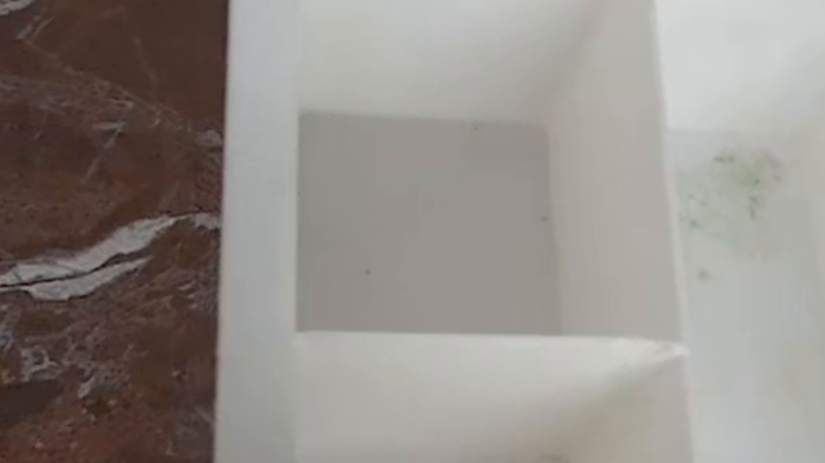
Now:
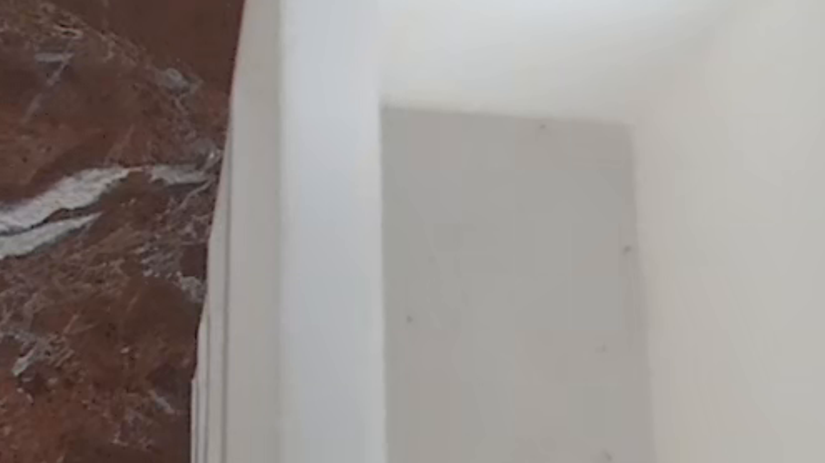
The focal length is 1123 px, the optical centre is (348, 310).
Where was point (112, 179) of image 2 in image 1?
[161, 226]
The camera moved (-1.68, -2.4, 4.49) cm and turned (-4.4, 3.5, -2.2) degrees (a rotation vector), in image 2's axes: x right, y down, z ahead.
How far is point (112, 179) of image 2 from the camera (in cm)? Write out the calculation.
In image 1: (161, 226)
Lens distortion: small
With the camera's turn undone = (161, 226) rotated by (4.4, -3.5, 2.2) degrees = (93, 128)
Disparity in y = 128 - 179 = -51 px
Pixels from centre = 128 - 310 = -182 px
Depth = (focal length · move down - pixels from centre · move ahead) / disparity = (1123 · (-2.4) - (-182) · 4.49) / (-51) = (-2695.2 - (-817.18)) / (-51) = -1878.02 / (-51) = 36.8 cm
